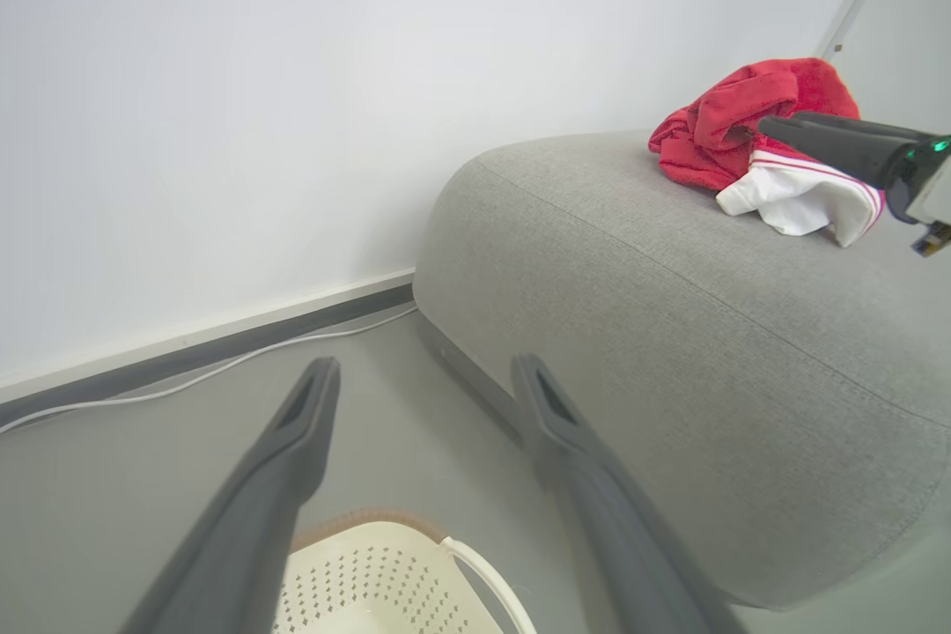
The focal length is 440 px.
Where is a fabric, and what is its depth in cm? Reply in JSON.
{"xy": [807, 196], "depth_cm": 37.8}
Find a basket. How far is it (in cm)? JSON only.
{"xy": [376, 582], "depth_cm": 39.2}
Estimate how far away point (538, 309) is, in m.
0.452
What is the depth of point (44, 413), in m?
0.504
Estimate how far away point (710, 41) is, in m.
0.903
